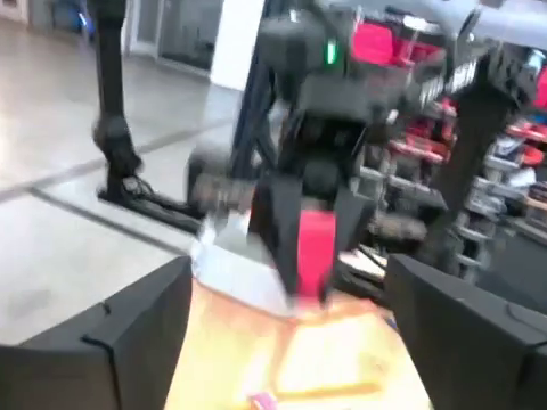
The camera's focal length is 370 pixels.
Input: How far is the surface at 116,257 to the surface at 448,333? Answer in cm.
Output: I get 203.5cm.
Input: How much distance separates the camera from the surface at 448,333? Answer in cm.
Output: It's about 7.9cm away.
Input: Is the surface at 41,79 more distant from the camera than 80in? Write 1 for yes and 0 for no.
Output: 1
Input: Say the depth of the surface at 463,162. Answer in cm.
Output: Somewhere near 56.0cm.
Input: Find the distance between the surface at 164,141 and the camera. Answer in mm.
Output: The surface at 164,141 sits about 3665mm away.
